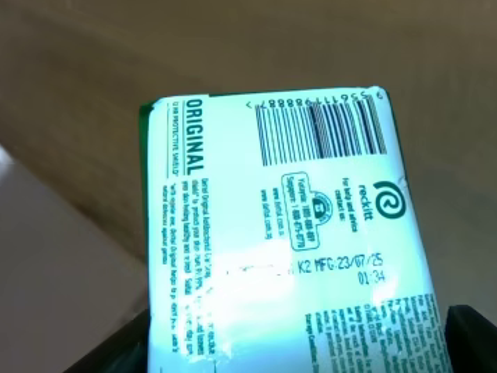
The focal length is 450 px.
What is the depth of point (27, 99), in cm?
27.1
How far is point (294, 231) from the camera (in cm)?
8.0
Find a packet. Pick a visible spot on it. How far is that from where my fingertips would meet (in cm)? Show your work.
Where the fingertips would meet: pixel (307, 333), depth: about 9.5 cm
Packet: pixel (291, 254), depth: about 7.8 cm
Forward = object depth - fingertip depth = 7.8 - 9.5 = -1.7 cm
Right of the fingertips: about -0.3 cm
Down from the fingertips: about -2.0 cm
Distance = sqrt(forward^2 + right^2 + down^2) = sqrt((-1.7)^2 + (-0.3)^2 + (-2.0)^2) = 2.6 cm
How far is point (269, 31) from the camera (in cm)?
28.5
